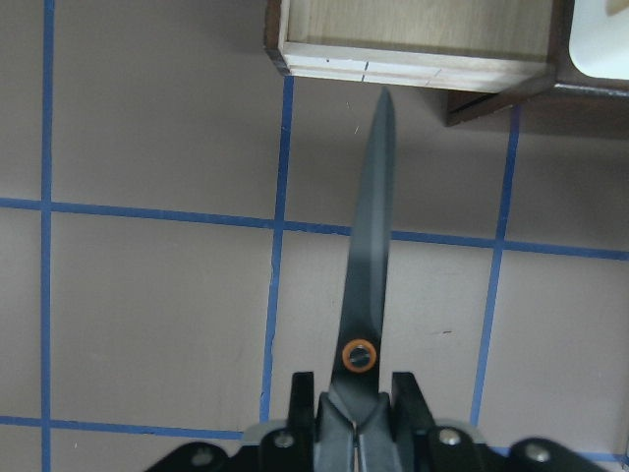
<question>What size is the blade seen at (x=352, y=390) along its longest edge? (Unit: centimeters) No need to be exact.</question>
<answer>9 centimeters</answer>
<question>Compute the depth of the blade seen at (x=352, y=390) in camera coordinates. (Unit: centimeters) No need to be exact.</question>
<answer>14 centimeters</answer>
